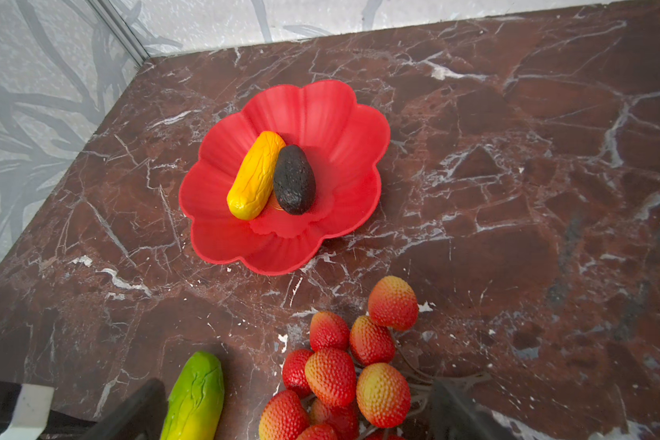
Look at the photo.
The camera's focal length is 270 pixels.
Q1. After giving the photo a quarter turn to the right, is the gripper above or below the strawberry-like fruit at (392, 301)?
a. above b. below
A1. a

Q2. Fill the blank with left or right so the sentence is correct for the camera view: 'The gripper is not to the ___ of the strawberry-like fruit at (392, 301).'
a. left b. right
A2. b

